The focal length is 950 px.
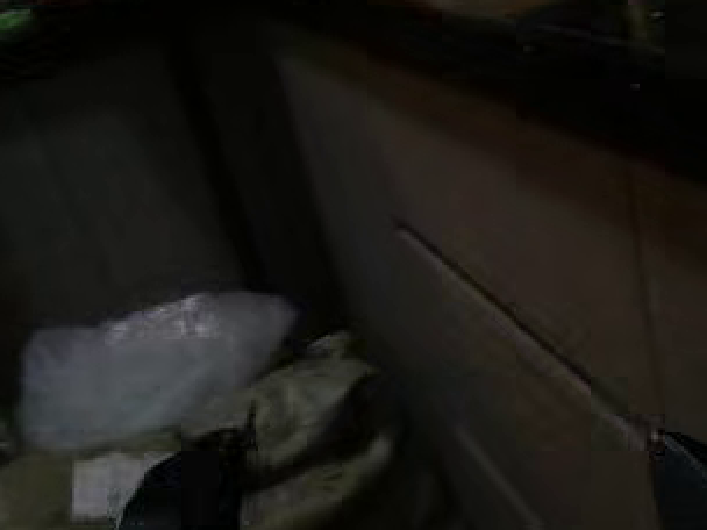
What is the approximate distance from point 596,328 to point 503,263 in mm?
129

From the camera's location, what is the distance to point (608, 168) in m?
0.47

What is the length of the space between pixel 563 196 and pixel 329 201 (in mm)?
718

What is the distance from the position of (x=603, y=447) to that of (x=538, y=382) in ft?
0.30

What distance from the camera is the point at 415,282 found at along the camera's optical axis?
0.95 meters

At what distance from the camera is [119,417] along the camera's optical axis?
3.734ft

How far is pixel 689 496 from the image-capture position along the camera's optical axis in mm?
97

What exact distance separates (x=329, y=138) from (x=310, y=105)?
0.195 feet

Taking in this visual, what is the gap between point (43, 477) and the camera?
1048 mm

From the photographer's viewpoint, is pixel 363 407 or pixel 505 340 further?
pixel 363 407

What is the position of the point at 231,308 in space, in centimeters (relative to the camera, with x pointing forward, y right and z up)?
(120.7, -15.5, -5.4)

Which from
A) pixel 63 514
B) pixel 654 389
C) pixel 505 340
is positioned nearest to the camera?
pixel 654 389

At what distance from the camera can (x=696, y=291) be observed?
1.429 ft

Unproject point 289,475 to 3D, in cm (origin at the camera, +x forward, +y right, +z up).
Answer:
(104.0, -7.1, -23.2)

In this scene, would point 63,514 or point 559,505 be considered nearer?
point 559,505

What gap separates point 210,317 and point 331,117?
304mm

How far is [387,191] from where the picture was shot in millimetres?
928

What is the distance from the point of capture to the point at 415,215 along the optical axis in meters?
0.86

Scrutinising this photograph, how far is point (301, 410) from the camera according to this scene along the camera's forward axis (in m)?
1.07

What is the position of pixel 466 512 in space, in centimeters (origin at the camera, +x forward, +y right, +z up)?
(113.2, 13.7, -29.9)

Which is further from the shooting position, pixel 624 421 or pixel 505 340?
pixel 505 340

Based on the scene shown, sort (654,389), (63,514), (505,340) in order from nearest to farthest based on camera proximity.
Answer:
1. (654,389)
2. (505,340)
3. (63,514)

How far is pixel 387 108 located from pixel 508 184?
0.811 feet
